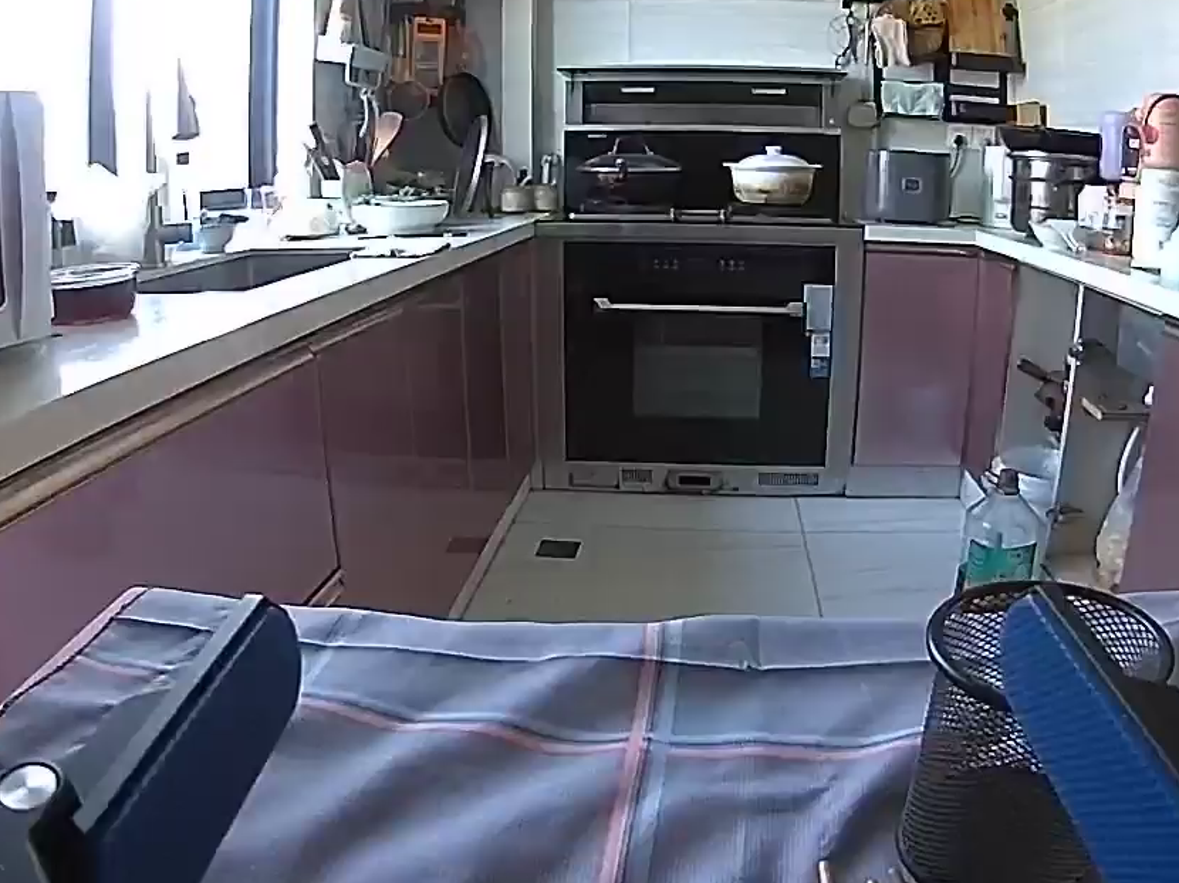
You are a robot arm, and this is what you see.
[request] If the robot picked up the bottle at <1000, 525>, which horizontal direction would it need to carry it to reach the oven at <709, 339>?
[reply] Left
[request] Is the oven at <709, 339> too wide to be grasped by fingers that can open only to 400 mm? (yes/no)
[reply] Yes
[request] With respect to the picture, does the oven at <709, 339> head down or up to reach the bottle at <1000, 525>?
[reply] Down
